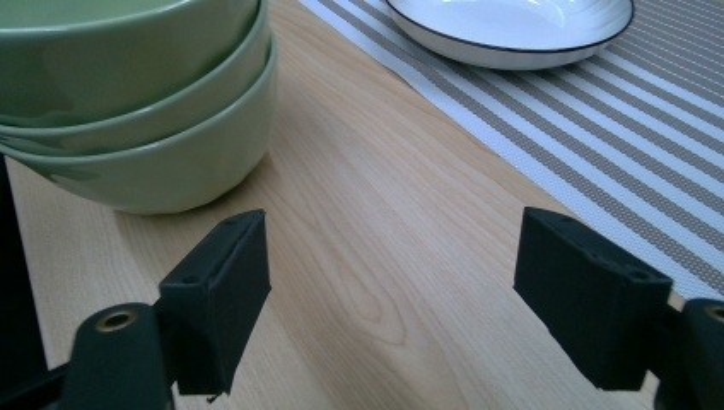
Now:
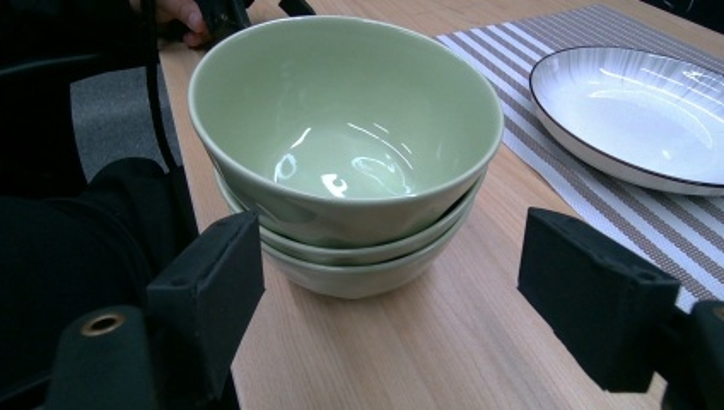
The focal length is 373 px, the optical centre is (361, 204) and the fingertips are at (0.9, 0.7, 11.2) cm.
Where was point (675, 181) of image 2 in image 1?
[524, 53]
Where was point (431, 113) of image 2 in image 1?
out of view
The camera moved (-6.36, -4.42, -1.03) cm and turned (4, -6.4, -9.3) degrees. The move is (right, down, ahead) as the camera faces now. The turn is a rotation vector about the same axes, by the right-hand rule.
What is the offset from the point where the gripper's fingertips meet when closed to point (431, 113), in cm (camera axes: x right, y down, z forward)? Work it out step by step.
In image 1: out of view, so can't triangulate
Depth by eye ≈ 19.6 cm
Right of the camera = (x - centre x) * depth / focal length = (431 - 361) * 19.6 / 373 = 3.7 cm
Down from the camera = (y - centre y) * depth / focal length = (113 - 204) * 19.6 / 373 = -4.8 cm
From the fingertips = (right, down, depth) - fingertips = (3.7, -4.8, 19.6) - (0.9, 0.7, 11.2) = (2.8, -5.5, 8.4) cm
Between the fingers? no
